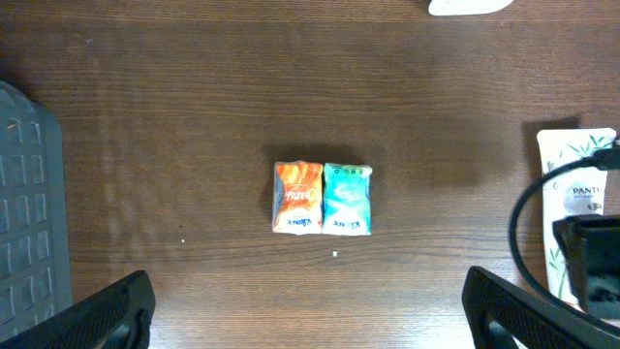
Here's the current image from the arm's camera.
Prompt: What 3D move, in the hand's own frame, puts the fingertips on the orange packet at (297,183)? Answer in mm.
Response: left 13, then down 80, then forward 219

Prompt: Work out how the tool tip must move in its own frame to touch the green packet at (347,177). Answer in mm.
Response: right 38, then down 73, then forward 220

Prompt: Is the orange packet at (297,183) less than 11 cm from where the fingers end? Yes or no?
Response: No.

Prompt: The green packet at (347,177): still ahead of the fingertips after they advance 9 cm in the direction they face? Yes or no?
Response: Yes.

